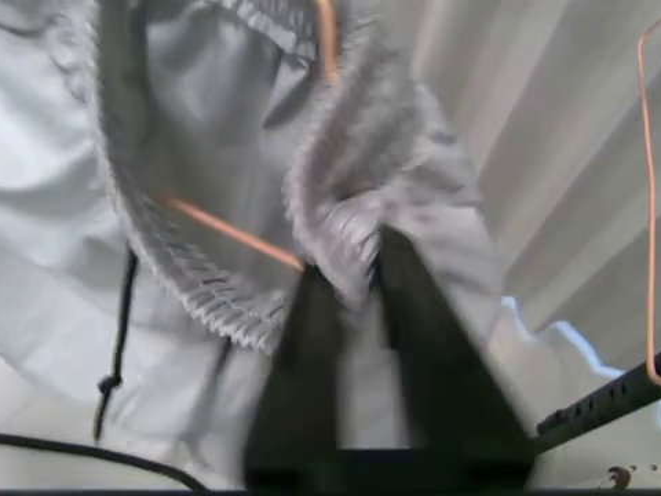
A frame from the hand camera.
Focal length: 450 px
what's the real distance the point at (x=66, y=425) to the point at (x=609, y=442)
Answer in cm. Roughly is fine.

135 cm.

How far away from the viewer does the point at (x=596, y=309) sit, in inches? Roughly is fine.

48 in.

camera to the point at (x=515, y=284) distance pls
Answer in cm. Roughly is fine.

132 cm.

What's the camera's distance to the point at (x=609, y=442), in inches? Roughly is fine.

46 in.

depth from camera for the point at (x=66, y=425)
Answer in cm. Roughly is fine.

99 cm.

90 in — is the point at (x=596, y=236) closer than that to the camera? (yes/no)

Yes.

